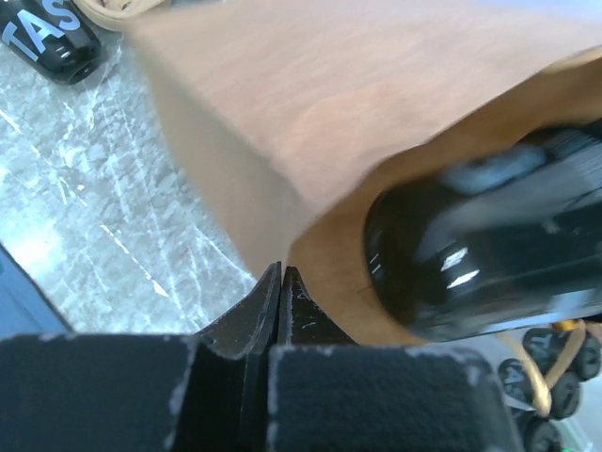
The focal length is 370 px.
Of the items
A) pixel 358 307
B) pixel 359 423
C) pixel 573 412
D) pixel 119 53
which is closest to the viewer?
pixel 359 423

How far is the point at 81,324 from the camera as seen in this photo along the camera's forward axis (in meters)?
0.39

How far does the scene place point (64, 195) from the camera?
1.277 feet

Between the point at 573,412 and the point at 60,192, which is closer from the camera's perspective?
the point at 60,192

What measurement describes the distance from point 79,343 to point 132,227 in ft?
1.37

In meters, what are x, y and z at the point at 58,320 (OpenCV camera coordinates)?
(-0.247, 0.094, 0.373)

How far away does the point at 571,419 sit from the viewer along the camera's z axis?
0.73m

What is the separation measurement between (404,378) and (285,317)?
6.2 centimetres

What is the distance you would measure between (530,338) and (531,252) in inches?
28.38

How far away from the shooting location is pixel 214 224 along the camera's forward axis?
18.07 inches

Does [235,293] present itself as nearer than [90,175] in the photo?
No

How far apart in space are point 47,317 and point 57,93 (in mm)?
237

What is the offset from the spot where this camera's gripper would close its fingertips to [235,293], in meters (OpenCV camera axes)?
(-0.075, 0.064, 0.315)

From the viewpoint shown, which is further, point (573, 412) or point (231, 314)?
point (573, 412)

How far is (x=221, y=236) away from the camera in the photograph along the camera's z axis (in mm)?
461

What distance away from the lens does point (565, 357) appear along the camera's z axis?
60.7 cm

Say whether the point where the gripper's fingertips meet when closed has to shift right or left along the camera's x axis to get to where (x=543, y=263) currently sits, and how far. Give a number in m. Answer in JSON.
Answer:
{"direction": "right", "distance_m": 0.073}

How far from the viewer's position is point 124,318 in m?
0.41

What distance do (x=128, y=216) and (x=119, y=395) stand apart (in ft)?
1.40

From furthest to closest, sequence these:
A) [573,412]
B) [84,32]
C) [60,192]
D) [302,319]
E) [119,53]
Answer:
[573,412], [119,53], [60,192], [84,32], [302,319]

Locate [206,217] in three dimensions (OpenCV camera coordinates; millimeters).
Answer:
(-115, -13, 455)

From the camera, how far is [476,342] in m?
0.65

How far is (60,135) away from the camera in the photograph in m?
0.39

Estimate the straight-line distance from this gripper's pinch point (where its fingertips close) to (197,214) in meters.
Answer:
0.33

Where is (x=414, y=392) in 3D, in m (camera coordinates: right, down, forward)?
(0.010, 0.014, 0.030)

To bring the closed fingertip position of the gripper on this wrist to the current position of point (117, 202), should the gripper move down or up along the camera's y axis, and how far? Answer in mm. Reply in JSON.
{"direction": "up", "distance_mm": 46}
